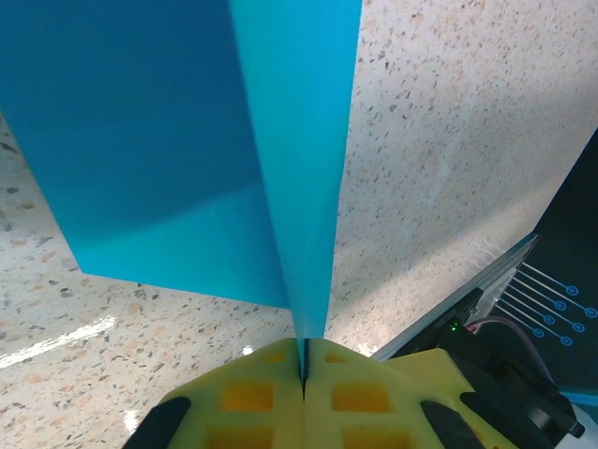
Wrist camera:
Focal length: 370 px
Report the depth value at pixel (38, 109). Reply in plain English.
=> Roughly 7.1 cm from the viewpoint.
Report the depth value at pixel (220, 377). Reply in plain English.
=> Roughly 6.9 cm from the viewpoint.
Report the depth value at pixel (328, 321). Reply in plain English.
=> Roughly 22.5 cm from the viewpoint.
Report the depth value at pixel (261, 46). Reply in plain English.
=> Roughly 9.4 cm from the viewpoint.
Report the depth value at pixel (555, 284). Reply in plain English.
=> Roughly 63.0 cm from the viewpoint.
